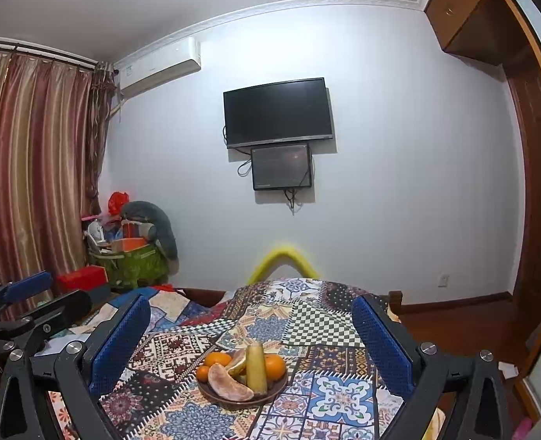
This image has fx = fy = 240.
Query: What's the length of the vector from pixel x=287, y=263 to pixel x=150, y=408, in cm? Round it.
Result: about 142 cm
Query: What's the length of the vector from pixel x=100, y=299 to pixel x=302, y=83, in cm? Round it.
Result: about 180 cm
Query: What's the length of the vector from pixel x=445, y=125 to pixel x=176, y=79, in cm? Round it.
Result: about 213 cm
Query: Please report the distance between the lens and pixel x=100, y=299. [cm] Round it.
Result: about 101 cm
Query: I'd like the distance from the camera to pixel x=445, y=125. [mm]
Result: about 1293 mm
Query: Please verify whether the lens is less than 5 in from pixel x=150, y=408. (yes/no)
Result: no
